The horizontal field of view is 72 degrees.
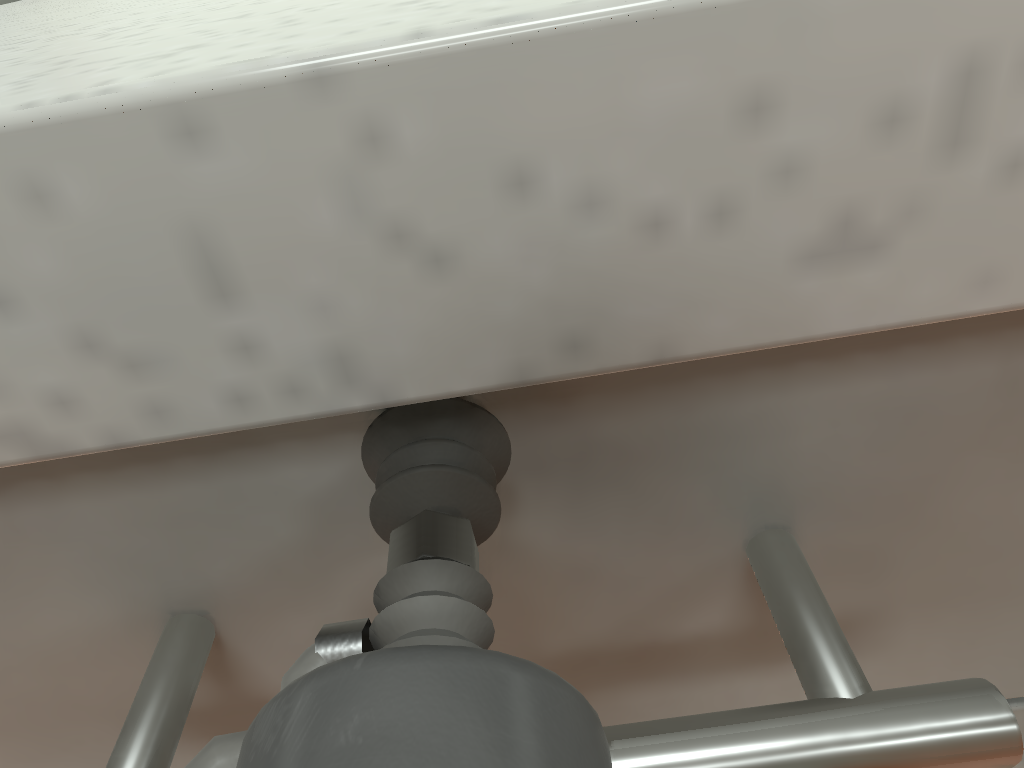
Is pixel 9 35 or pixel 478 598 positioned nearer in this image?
pixel 478 598

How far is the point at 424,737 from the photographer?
0.200 feet

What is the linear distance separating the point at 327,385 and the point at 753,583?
0.11 m

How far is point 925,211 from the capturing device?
0.06 metres

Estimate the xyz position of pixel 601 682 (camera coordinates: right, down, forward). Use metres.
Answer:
(0.020, 0.067, 0.159)

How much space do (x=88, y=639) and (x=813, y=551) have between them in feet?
0.47

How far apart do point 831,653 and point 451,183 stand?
9.8 centimetres

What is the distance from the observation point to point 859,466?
0.412 feet

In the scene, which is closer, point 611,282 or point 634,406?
point 611,282

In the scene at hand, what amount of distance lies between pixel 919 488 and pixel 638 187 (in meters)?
0.10

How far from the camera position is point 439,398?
0.210 feet

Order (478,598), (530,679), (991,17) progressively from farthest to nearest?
1. (478,598)
2. (530,679)
3. (991,17)

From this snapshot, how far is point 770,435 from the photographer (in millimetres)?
120

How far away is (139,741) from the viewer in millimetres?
117

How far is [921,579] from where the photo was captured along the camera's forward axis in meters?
0.14

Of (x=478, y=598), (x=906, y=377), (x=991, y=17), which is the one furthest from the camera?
(x=906, y=377)

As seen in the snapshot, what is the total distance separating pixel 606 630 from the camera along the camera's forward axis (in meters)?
0.15

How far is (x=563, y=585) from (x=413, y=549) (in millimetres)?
52

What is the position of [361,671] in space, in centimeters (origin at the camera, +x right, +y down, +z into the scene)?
(-1.4, 2.7, 6.6)

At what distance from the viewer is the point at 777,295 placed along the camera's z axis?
0.195 ft

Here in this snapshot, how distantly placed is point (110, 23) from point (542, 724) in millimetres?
110

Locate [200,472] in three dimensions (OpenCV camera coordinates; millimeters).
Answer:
(-52, 15, 119)

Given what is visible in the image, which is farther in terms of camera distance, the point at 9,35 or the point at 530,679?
the point at 9,35
